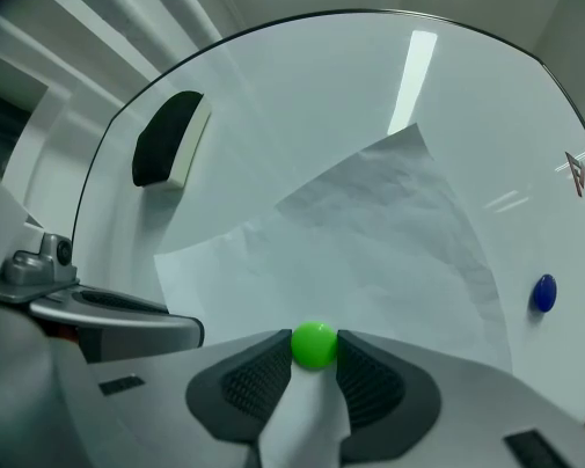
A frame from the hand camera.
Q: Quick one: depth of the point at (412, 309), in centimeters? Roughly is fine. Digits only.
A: 9
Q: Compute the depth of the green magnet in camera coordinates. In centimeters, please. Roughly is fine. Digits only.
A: 10
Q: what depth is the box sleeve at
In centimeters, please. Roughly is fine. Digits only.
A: Not visible
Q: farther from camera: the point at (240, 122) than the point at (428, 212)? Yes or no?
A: Yes
